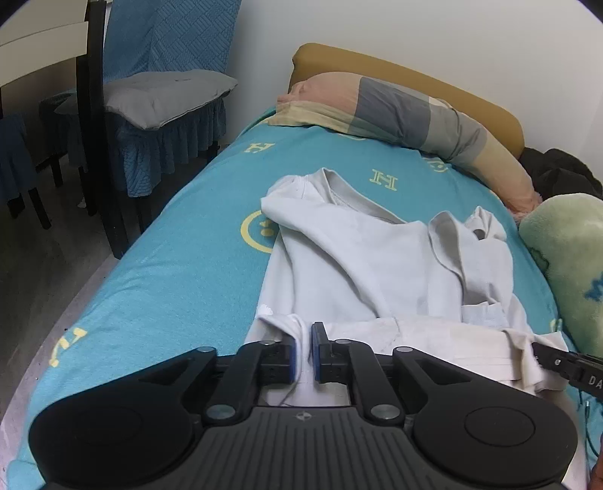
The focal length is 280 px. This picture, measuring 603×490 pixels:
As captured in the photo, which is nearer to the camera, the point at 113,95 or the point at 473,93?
the point at 113,95

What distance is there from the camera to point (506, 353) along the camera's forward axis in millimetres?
158

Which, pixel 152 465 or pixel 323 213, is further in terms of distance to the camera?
pixel 323 213

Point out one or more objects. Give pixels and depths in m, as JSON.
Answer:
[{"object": "dark table leg", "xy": [91, 113], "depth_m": 0.418}, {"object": "teal bed sheet", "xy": [181, 271], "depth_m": 0.226}, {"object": "white shirt", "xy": [369, 271], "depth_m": 0.191}, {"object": "blue-covered chair", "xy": [179, 41], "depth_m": 0.678}, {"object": "striped pillow", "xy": [407, 113], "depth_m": 0.520}, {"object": "tan headboard", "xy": [429, 86], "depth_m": 0.718}]

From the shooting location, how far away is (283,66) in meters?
0.872

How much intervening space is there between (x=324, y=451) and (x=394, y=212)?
337 mm

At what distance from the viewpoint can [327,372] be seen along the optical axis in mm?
99

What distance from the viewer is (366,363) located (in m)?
0.085

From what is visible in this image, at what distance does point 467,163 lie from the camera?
53.7cm

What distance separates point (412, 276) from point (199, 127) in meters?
0.803

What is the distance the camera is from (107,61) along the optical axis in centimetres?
80.3

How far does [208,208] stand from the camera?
29.2cm

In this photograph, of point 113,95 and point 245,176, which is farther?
point 113,95

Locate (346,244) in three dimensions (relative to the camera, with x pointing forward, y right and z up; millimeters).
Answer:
(203, 29, 9)

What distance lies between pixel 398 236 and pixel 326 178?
0.321ft

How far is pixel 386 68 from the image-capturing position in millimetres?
721

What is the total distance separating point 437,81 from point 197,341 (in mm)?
978

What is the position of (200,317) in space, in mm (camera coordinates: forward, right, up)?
(197, -78, -45)
